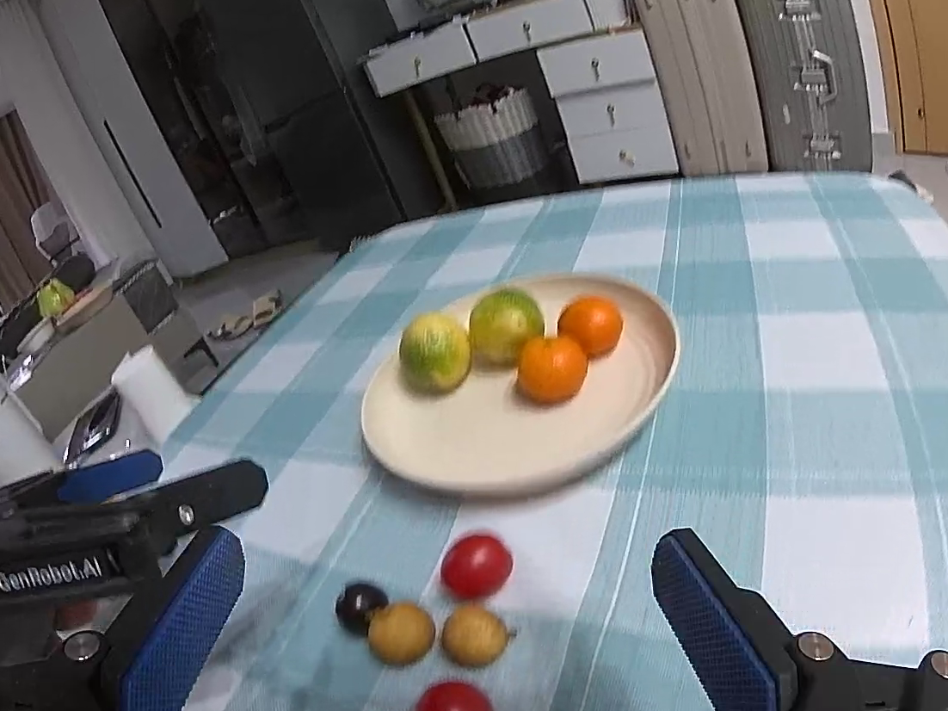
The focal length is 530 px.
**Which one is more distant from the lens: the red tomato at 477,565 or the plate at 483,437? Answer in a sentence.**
The plate is more distant.

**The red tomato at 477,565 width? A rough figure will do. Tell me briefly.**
Best guess: 3 cm.

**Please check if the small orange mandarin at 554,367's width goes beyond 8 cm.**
no

